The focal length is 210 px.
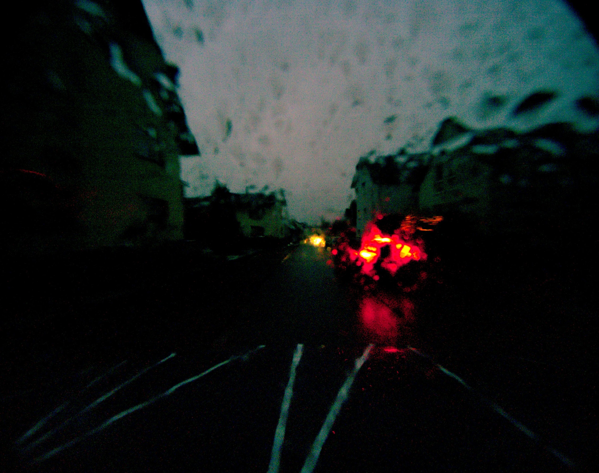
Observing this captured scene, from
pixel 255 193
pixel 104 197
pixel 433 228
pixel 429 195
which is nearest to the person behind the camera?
pixel 104 197

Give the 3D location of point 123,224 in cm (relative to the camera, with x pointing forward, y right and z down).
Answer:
(745, -627, -51)

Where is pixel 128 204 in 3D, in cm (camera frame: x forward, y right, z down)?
(768, -630, -127)

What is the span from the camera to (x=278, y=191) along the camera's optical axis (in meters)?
36.2

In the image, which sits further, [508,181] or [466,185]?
[466,185]

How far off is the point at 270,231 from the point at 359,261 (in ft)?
81.4

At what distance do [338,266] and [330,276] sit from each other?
5.70 ft

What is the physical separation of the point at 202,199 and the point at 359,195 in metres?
26.0

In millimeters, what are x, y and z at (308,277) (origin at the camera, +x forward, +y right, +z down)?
(8534, 313, 1546)

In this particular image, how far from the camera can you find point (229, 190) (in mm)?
16456

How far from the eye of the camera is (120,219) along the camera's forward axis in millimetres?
7309

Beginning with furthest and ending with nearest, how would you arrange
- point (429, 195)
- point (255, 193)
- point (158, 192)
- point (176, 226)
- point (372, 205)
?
point (255, 193), point (372, 205), point (429, 195), point (176, 226), point (158, 192)

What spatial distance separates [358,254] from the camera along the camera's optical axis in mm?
7118

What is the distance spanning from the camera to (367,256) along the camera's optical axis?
6734 millimetres

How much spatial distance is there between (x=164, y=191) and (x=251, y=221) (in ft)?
68.8

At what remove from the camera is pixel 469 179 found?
1271cm

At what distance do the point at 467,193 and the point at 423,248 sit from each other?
4449mm

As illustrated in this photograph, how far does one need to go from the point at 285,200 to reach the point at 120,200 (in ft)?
105

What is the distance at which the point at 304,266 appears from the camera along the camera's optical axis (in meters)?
11.4

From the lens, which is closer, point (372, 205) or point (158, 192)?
point (158, 192)

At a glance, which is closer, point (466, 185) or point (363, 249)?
point (363, 249)

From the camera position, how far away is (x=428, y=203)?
17.5 meters

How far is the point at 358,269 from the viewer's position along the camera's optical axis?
6930 mm
